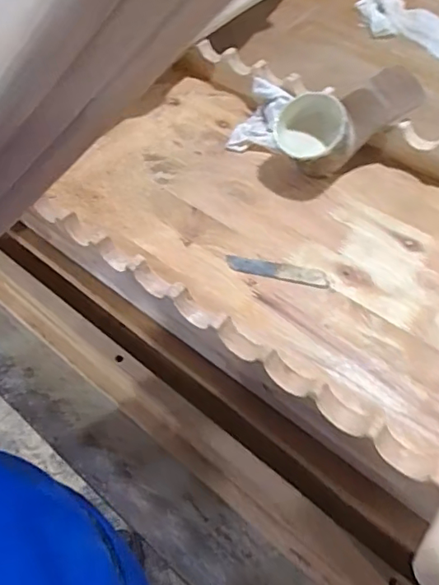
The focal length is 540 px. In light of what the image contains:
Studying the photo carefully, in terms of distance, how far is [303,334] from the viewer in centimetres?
51.4

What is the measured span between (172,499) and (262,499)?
0.334 feet

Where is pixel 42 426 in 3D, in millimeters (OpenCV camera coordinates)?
(-214, 159, 665)

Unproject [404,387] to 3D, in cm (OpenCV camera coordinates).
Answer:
(15.9, 8.0, 48.5)

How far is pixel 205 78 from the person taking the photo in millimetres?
737

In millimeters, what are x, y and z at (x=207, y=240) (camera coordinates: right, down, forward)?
(-13, -57, 578)

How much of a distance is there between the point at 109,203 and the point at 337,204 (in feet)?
0.839

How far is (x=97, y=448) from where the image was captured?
2.132 feet

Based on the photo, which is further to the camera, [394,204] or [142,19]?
[394,204]

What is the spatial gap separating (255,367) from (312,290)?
119 millimetres

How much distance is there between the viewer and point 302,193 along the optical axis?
0.617 meters

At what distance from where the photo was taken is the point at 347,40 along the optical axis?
2.724 ft

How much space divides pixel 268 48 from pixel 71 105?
0.596m

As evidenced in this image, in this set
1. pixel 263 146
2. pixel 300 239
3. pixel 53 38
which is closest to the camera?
pixel 53 38

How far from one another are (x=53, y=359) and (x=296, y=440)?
1.187ft

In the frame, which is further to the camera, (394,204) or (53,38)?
(394,204)

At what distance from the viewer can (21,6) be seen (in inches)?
10.17

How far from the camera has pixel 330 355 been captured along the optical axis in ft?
1.654

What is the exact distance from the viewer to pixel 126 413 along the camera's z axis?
2.190ft

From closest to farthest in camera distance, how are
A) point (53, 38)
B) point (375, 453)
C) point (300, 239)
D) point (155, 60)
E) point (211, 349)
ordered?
point (53, 38)
point (155, 60)
point (375, 453)
point (211, 349)
point (300, 239)

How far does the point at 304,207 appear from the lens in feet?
1.980

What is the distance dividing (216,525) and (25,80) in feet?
1.622

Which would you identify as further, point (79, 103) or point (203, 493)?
point (203, 493)
